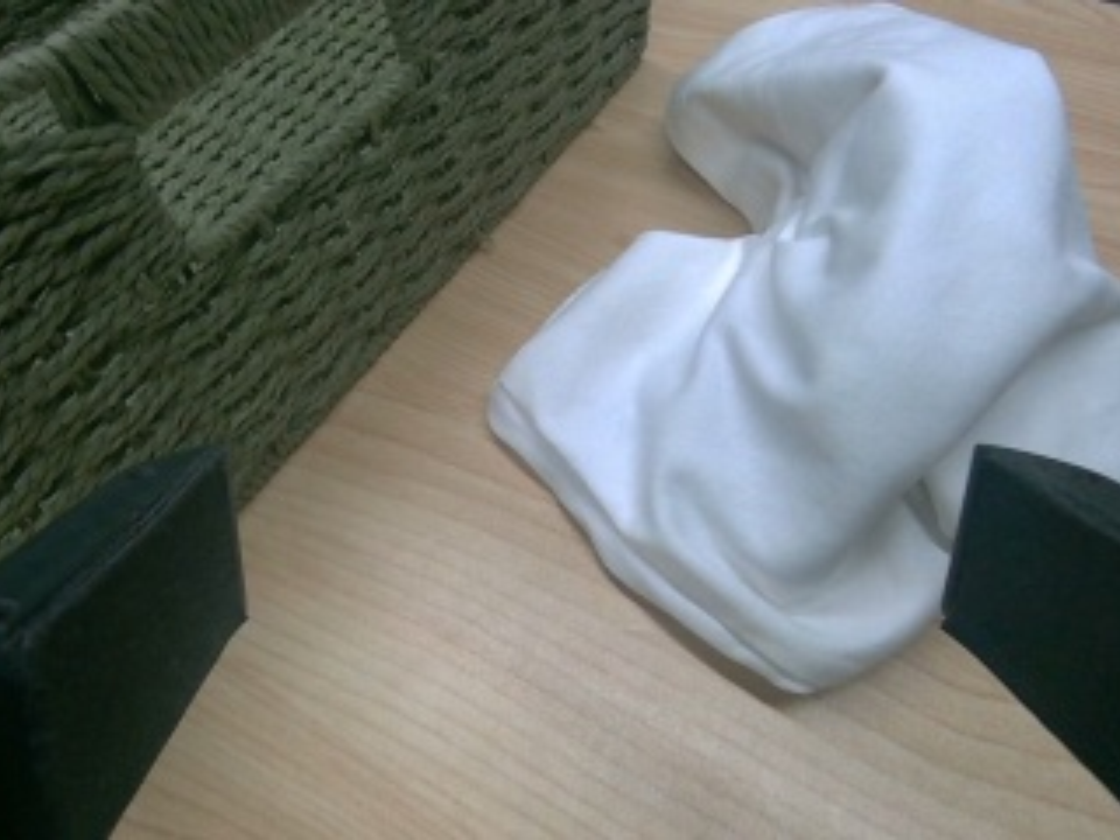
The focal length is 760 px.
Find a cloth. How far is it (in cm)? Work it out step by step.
Location: (838, 351)
Opposite edges: (573, 517), (1071, 160)
Size in the image = √((1071 − 573)² + (517 − 160)²) = 613 px
Physical size ≈ 13.9 cm
Distance = focal length × physical size / size in the image = 760 × 13.9 / 613 = 17.2 cm
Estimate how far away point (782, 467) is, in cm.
17.1
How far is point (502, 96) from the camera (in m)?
0.24
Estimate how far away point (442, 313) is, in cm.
24.8
